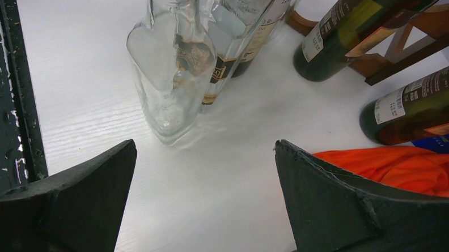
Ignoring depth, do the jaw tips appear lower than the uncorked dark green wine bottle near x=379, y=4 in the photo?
yes
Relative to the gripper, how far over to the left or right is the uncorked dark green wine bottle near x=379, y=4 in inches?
7.1 inches to the right
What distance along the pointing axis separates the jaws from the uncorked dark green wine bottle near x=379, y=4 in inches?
6.6 inches
